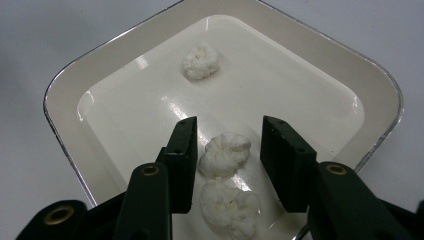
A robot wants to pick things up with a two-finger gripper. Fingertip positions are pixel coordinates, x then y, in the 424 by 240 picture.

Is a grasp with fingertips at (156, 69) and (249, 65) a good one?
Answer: Yes

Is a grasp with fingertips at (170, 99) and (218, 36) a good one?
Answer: Yes

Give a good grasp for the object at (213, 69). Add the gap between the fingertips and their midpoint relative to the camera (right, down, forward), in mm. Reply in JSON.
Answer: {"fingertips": [[167, 73], [235, 61]], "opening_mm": 45, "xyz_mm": [-6, -34, 141]}

